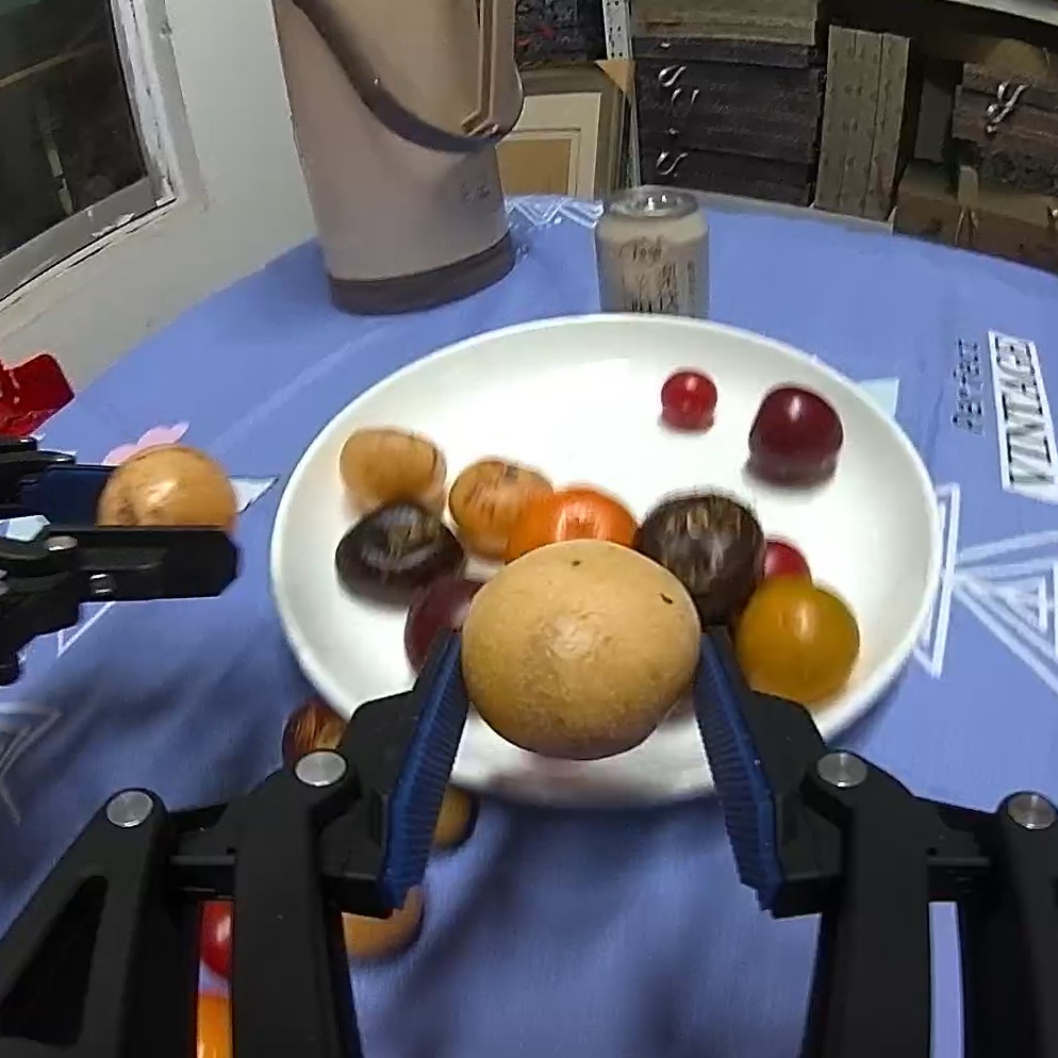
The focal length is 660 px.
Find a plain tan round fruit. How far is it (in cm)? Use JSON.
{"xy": [581, 648], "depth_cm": 10.2}
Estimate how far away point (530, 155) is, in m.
1.27
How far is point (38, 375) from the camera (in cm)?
72.3
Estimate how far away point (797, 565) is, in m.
0.20
